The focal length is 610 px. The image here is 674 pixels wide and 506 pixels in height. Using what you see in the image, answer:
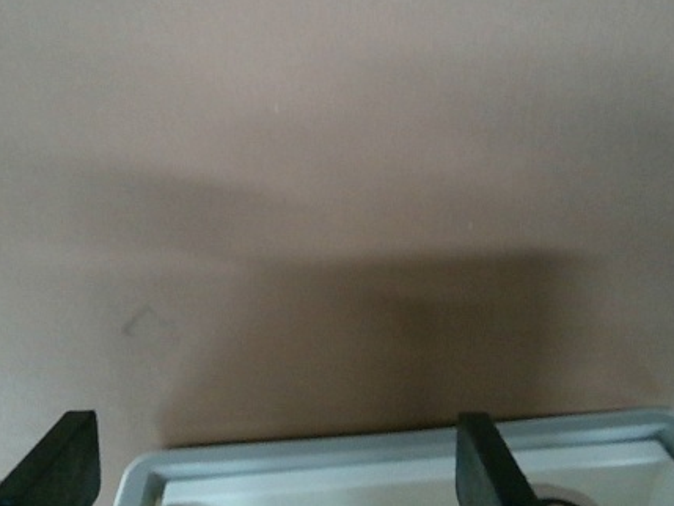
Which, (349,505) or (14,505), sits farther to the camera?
(349,505)

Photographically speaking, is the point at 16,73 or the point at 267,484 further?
the point at 267,484

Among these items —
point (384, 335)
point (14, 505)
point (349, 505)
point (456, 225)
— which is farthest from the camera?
point (349, 505)

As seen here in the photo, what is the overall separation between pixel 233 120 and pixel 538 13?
121mm

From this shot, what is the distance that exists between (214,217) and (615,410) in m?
0.229

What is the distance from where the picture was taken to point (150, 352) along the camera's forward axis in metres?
0.290

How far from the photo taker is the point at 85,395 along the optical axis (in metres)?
0.301

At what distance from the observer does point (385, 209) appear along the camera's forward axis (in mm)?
259

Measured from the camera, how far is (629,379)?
31.4 cm

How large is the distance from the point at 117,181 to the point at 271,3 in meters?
0.095

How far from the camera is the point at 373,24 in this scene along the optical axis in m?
0.220

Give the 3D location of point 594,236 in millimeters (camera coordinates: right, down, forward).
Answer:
(113, -8, 271)

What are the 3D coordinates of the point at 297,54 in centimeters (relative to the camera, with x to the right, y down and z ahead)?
(-1.5, -7.5, 22.4)

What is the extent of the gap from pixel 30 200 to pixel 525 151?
8.09 inches

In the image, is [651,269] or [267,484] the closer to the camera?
[651,269]

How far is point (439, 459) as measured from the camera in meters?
0.311

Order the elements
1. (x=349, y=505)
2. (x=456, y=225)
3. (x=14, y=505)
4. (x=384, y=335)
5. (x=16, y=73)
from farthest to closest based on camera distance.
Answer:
(x=349, y=505)
(x=384, y=335)
(x=456, y=225)
(x=16, y=73)
(x=14, y=505)

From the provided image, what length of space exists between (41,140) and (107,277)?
0.066 meters

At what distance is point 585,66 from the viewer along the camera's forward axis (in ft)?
0.764

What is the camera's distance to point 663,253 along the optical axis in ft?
0.910

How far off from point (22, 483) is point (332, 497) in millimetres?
212

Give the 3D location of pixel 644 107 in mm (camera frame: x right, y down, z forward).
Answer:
(122, -58, 242)

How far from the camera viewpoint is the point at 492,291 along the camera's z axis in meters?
0.283
